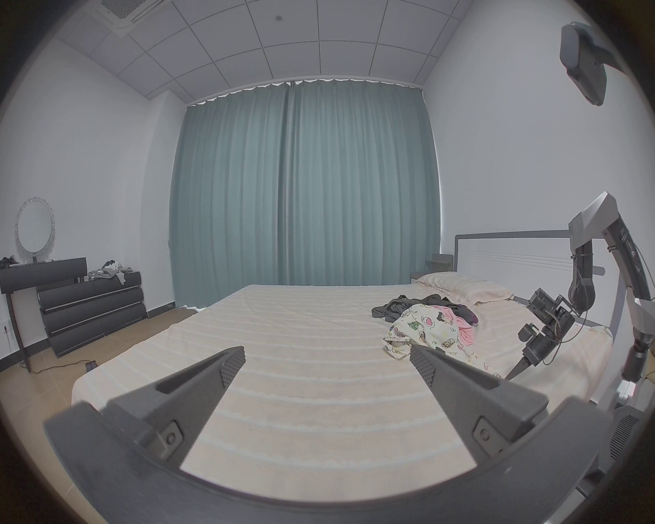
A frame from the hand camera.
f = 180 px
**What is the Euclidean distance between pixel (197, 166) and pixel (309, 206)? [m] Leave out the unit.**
1.57

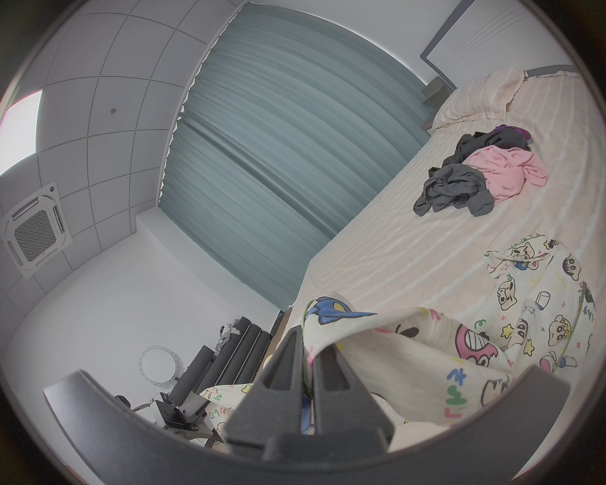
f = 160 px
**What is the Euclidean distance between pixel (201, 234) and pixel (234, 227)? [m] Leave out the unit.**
0.71

